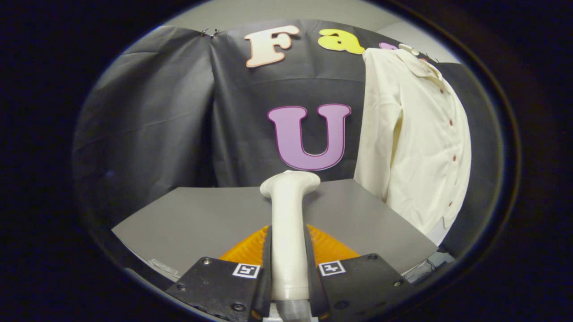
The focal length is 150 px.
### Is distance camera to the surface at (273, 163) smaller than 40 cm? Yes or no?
No

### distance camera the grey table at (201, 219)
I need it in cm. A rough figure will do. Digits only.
21

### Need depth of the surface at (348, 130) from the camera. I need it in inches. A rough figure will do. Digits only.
20

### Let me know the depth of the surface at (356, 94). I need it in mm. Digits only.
472

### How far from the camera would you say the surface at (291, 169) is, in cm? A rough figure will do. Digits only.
60

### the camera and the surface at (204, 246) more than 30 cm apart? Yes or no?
No

